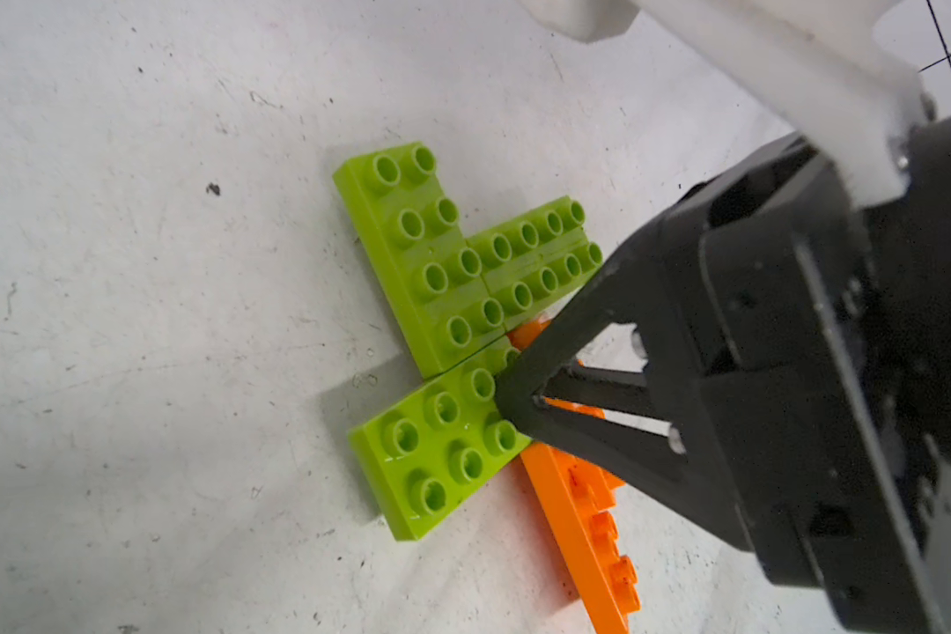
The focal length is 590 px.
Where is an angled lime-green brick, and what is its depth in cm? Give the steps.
Pixel: (441, 442)
Opposite edges: (420, 388), (481, 484)
Size in pixels = sqrt((481 - 420)^2 + (484 - 388)^2) = 114 px
True size: about 3.0 cm
Distance = focal length * true size / size in pixels = 590 * 3.0 / 114 = 15.5 cm
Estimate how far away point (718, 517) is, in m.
0.123
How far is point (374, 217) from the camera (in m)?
0.170
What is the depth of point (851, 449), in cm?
8.5
